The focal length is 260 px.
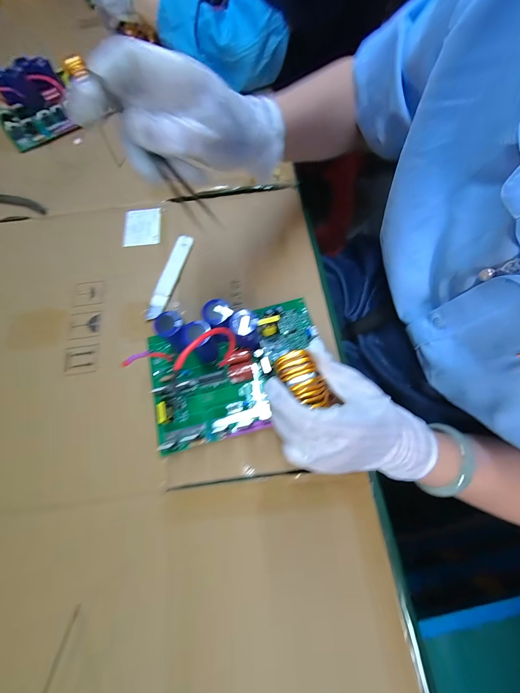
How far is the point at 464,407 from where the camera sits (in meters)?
0.280

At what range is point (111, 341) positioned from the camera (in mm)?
320

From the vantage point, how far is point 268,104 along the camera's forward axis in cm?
23.5

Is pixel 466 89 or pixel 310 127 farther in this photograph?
pixel 310 127

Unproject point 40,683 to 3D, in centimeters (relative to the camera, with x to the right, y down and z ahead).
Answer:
(-19.1, 29.3, 22.7)

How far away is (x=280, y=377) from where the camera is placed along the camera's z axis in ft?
0.767

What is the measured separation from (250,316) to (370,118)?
0.855 feet

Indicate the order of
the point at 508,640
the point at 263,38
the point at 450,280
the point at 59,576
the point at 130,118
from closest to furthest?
the point at 130,118 < the point at 450,280 < the point at 59,576 < the point at 263,38 < the point at 508,640

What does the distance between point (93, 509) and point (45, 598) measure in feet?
0.258

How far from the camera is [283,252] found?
37.5cm

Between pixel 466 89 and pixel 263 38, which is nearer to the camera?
pixel 466 89

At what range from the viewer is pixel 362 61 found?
0.272m

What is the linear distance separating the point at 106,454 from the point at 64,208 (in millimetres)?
369

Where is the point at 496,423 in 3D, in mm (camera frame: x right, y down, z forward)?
(222, 72, 246)

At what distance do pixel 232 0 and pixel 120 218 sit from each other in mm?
389

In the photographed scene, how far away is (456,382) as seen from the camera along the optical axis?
267 mm

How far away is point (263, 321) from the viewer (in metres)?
0.283

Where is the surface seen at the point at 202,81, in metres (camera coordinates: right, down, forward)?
(-0.039, -0.182, 0.179)

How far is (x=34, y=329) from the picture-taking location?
0.327 m

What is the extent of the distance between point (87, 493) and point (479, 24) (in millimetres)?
545

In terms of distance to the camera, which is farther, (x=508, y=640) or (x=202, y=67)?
(x=508, y=640)

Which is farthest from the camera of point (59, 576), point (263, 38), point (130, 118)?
point (263, 38)

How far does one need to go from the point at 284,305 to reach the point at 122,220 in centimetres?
28.8
